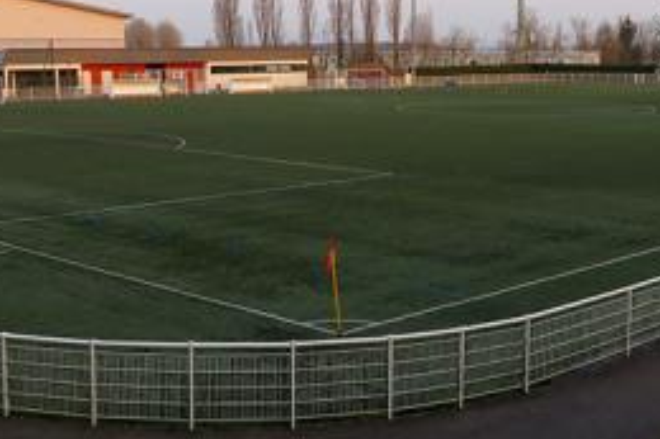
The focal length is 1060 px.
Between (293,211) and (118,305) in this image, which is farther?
(293,211)

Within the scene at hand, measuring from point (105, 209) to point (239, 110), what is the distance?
40401 millimetres

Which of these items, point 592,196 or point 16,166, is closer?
point 592,196

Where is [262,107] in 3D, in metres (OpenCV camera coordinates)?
(-4.51, -7.55, 71.63)

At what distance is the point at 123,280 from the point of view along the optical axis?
2063 centimetres

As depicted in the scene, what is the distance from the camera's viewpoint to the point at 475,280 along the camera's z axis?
20221 mm

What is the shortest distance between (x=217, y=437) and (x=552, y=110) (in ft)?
191

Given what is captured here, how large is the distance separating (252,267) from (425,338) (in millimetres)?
9639

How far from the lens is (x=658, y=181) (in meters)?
33.3

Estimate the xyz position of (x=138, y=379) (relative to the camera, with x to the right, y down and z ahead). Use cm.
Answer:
(-226, 189, 1267)

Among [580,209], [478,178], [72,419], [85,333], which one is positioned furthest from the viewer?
[478,178]

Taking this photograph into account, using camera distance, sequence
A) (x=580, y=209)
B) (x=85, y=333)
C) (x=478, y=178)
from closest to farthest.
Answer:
(x=85, y=333)
(x=580, y=209)
(x=478, y=178)

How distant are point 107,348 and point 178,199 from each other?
17655mm

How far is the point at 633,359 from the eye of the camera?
567 inches

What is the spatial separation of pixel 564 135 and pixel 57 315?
115ft

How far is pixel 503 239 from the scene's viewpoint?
24.1 m

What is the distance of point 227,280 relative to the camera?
20.5m

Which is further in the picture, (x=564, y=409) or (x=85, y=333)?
(x=85, y=333)

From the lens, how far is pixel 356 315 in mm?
17774

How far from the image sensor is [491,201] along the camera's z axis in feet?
97.1

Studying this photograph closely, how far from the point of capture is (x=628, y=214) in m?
27.3

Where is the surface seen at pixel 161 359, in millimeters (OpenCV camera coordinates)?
(-2081, 1725, 13254)

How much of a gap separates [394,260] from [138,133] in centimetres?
3280
